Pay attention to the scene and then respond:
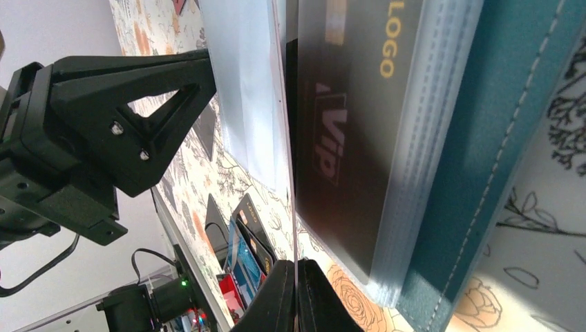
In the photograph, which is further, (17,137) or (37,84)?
(37,84)

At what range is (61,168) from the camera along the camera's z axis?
126 mm

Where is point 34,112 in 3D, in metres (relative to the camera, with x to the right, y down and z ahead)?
(-0.111, -0.024, 0.125)

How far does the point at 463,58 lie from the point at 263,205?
147mm

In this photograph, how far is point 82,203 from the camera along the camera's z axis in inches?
5.24

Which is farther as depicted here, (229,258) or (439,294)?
(229,258)

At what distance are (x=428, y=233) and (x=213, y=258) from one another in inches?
12.74

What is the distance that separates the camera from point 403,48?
6.2 centimetres

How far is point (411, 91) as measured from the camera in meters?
0.064

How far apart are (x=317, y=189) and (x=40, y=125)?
0.113 metres

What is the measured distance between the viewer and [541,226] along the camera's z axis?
6.5cm

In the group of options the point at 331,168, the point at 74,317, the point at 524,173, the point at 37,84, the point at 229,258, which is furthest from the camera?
the point at 74,317

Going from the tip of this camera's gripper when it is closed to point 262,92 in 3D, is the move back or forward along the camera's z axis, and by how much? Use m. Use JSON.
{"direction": "forward", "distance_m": 0.029}

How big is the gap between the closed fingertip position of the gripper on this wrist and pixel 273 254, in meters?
0.104

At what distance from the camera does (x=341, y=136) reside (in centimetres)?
8.7

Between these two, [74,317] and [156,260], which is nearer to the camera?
[74,317]

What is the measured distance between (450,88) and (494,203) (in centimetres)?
2.7

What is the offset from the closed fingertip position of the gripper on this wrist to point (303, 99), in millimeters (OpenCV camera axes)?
(1, -57, 3)

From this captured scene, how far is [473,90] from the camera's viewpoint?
0.060 meters

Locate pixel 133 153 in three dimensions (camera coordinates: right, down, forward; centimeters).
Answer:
(-8.7, -0.8, 15.9)

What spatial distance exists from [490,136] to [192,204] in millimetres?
361

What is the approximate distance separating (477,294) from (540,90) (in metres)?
0.058

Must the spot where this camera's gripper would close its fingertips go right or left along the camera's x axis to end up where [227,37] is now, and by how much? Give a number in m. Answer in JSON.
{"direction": "left", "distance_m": 0.032}

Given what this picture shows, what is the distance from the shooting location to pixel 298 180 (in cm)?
11.6

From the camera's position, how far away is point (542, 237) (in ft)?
0.213

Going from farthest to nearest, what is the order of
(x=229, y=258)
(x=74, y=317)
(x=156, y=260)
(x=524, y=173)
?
(x=156, y=260)
(x=74, y=317)
(x=229, y=258)
(x=524, y=173)

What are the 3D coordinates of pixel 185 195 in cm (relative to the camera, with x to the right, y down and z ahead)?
(-14.5, 3.5, 39.4)
